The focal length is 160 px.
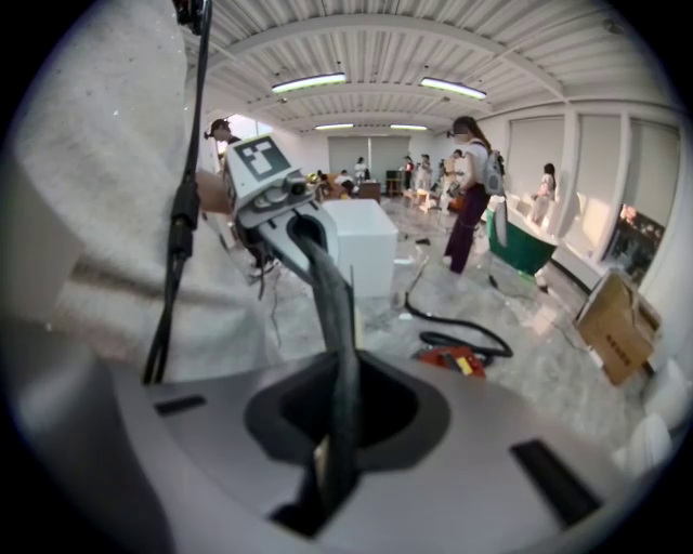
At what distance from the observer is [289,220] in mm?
196

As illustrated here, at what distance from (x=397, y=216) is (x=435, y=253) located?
184.9 centimetres

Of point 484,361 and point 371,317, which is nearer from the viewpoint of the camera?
point 484,361

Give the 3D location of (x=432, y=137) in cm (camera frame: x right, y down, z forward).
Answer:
(285.4, -467.5, 434.3)

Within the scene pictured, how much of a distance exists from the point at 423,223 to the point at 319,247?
347.3 cm

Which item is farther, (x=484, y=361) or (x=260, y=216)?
(x=484, y=361)

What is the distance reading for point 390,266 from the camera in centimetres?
127.7

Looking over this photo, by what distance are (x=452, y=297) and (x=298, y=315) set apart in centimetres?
133.7

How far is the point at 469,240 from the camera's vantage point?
1.42 meters

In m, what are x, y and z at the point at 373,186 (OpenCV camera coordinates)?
(0.491, -1.850, 3.254)

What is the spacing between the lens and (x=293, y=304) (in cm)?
136.2

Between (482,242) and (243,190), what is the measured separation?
3.21 m

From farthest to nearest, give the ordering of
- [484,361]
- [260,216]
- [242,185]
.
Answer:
[484,361]
[260,216]
[242,185]

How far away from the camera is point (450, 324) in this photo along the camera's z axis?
108.1cm

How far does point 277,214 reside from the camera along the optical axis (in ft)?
0.61

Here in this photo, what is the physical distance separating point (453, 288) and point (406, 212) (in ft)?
9.95

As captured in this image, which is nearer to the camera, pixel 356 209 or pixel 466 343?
pixel 466 343

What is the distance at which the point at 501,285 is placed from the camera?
54.69 inches

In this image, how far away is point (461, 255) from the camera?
1.52m

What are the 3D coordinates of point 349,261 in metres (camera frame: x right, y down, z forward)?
(-0.007, -0.086, 1.233)

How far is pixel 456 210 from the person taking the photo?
3920mm

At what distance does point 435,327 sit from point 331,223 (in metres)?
1.18

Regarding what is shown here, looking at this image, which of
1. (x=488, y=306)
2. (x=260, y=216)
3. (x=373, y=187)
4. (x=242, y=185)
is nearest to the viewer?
(x=242, y=185)
